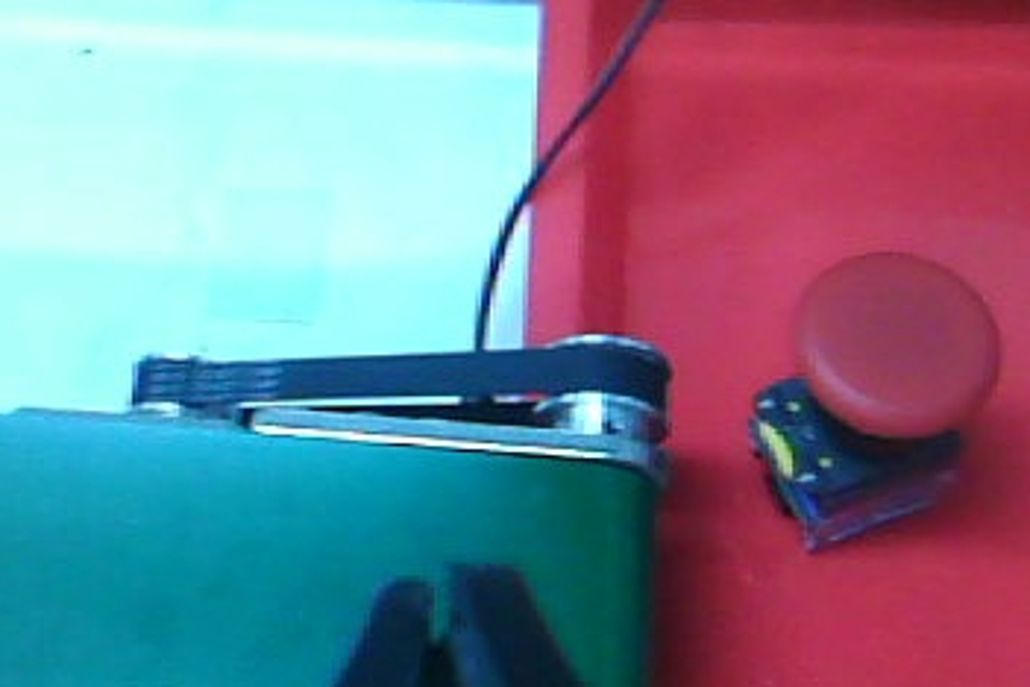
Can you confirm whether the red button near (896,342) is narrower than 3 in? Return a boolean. True
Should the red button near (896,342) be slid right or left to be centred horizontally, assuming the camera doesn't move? left
